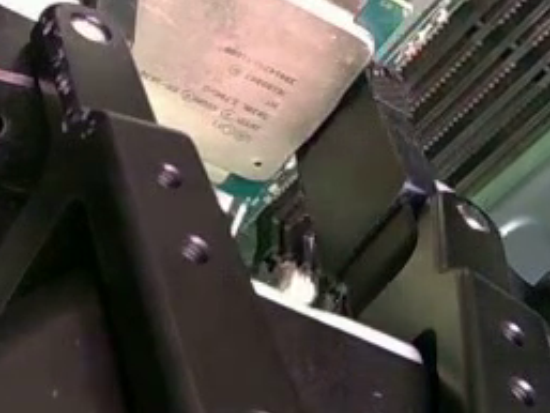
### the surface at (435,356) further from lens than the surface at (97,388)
Yes

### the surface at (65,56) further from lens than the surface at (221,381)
Yes

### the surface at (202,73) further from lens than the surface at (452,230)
Yes

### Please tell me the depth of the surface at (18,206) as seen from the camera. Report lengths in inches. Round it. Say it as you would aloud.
Four inches

